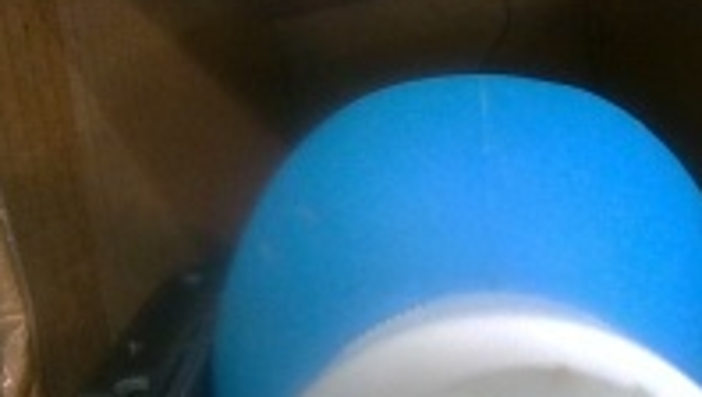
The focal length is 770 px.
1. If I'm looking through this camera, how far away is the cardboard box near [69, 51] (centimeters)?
Roughly 10.6cm from the viewpoint.
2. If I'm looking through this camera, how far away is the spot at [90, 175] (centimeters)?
Roughly 10.7cm from the viewpoint.
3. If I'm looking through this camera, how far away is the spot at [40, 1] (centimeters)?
Roughly 10.1cm from the viewpoint.
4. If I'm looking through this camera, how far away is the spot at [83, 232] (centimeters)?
Roughly 9.1cm from the viewpoint.
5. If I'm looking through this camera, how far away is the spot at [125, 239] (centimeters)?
Roughly 9.6cm from the viewpoint.
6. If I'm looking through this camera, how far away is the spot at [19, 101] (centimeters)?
Roughly 9.3cm from the viewpoint.
